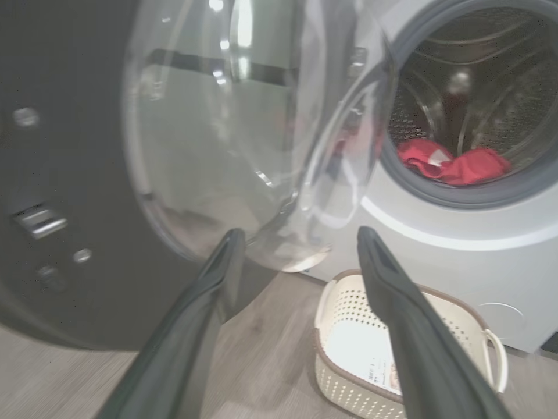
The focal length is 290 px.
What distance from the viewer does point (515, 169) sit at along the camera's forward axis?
472 mm

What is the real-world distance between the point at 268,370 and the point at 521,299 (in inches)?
21.40

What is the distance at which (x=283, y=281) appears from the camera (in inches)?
31.16

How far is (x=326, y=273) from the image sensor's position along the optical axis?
0.728 m

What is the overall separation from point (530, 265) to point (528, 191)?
15.0 cm

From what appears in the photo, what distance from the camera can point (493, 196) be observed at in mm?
479

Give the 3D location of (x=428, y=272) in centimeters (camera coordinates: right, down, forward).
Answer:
(32.7, 13.8, 58.9)

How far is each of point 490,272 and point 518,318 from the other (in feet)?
0.457

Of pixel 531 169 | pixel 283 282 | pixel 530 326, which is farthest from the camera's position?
pixel 283 282

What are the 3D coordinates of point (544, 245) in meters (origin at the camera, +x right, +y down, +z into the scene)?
(0.477, 0.063, 0.452)

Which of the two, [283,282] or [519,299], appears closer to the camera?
[519,299]

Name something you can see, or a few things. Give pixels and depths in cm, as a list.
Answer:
- cream basket (339, 326): 65.4 cm
- white washing machine (519, 245): 47.5 cm

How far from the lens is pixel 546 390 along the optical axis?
1.724 feet

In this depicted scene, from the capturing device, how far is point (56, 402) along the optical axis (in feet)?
1.726

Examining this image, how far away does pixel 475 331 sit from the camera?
50.0 cm

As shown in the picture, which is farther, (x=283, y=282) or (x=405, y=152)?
(x=283, y=282)

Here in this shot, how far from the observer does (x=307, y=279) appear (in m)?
0.797

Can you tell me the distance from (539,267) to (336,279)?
1.279ft
